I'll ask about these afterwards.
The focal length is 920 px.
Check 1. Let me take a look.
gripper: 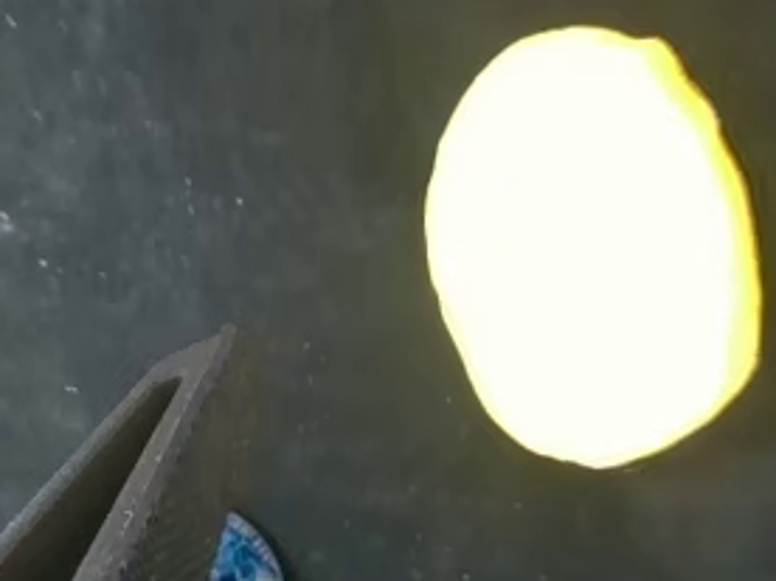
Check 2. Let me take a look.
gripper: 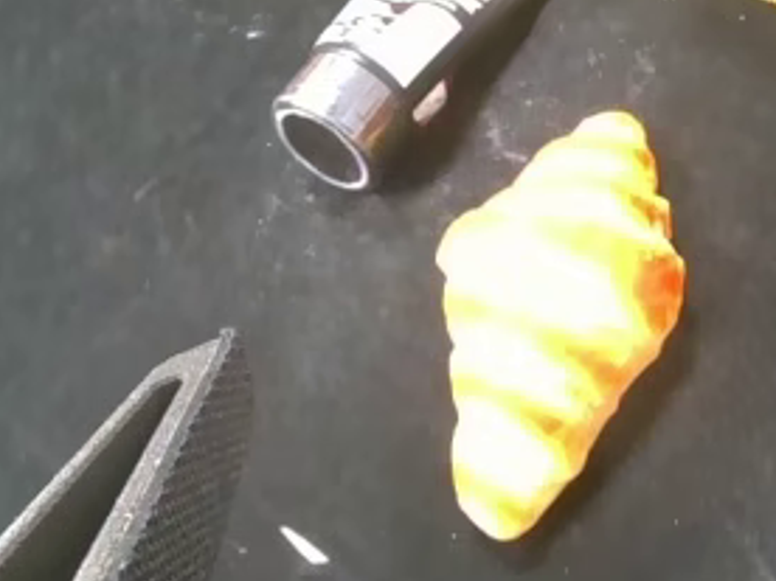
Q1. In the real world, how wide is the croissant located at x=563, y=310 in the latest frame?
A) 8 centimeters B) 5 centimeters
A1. A) 8 centimeters

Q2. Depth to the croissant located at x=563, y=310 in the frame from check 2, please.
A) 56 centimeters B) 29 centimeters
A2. B) 29 centimeters

